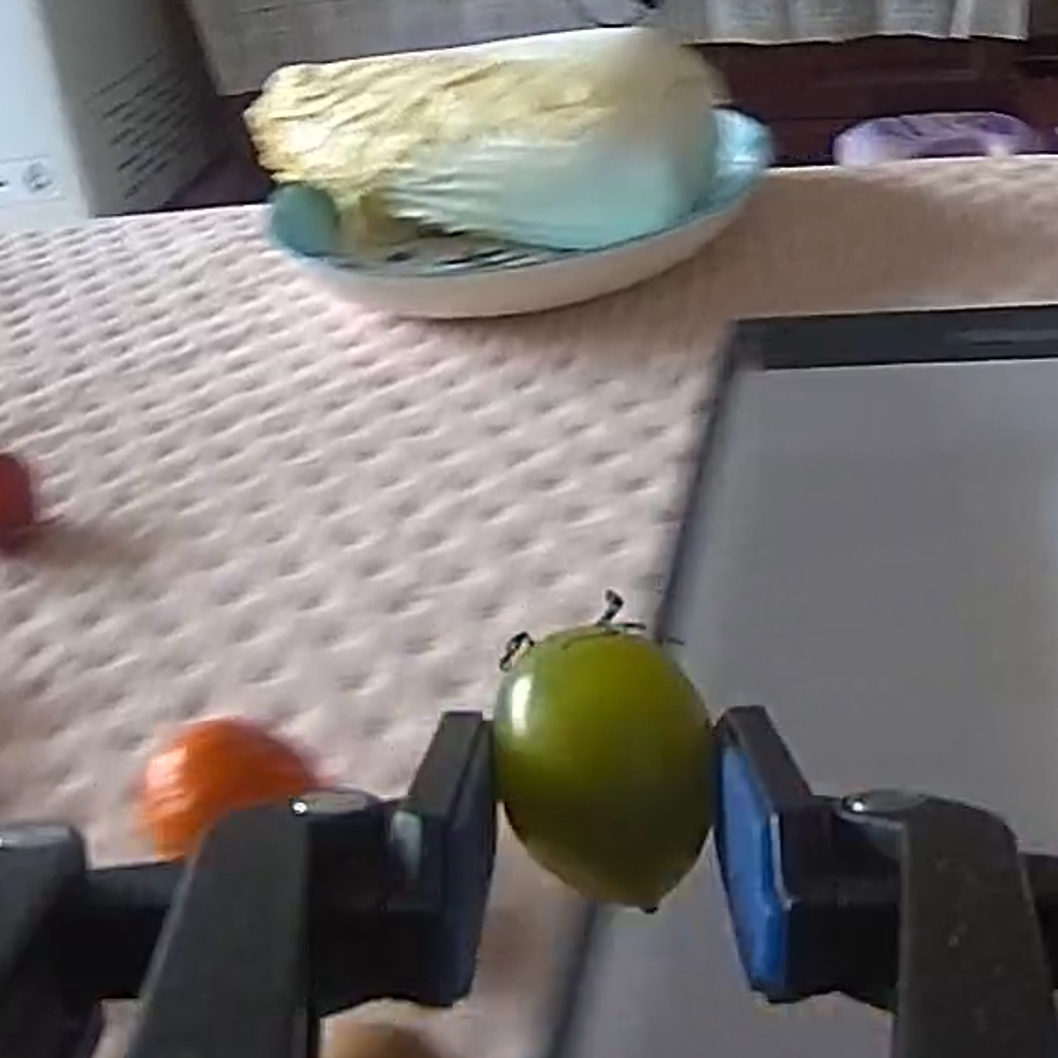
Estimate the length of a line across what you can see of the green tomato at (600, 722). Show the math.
True size: about 3.0 cm
Edges: (595, 622), (611, 902)
Size in pixels = sqrt((611 - 595)^2 + (902 - 622)^2) = 280 px
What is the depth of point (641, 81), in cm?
49.8
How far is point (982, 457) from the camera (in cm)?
37.1
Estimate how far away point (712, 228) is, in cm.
49.8
